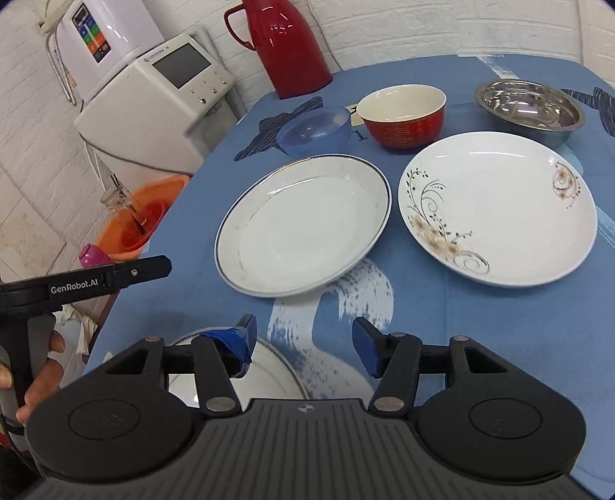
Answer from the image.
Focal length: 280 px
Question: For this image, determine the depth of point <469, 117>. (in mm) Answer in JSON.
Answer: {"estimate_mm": 313}

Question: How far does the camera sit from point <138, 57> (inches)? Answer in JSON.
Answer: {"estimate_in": 18.9}

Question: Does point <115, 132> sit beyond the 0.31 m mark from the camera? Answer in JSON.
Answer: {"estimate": true}

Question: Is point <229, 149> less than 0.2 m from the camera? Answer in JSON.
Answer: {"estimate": false}

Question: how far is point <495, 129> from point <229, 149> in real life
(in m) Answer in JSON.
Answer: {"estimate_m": 0.456}

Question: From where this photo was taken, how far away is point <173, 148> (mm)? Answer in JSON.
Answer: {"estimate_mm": 648}

